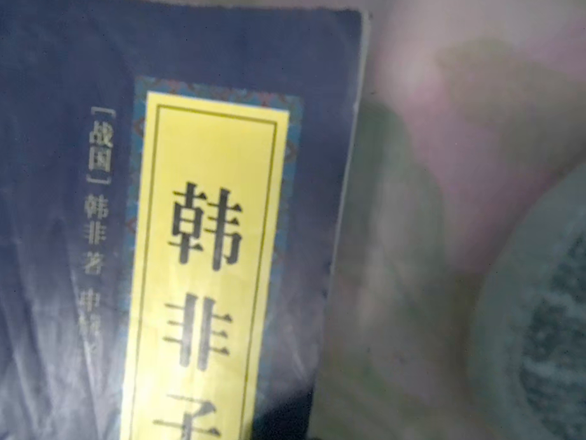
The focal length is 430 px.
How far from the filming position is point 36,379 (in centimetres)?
9.6

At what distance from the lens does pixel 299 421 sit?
0.09m

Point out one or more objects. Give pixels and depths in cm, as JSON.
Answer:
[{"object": "yellow label", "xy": [207, 305], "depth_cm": 9.0}]

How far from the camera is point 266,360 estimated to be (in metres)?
0.09

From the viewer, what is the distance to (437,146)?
8.7 cm

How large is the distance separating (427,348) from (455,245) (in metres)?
0.02

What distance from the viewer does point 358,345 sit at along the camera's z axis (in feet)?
0.31

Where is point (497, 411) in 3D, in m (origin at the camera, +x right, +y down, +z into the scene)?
(0.040, 0.035, 0.090)

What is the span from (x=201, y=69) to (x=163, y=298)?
1.77 inches

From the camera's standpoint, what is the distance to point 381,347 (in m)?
0.10

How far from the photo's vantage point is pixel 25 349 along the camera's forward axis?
0.310ft

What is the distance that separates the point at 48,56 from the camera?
0.09m

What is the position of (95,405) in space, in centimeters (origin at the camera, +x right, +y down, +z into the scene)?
(-4.5, 3.9, 9.6)
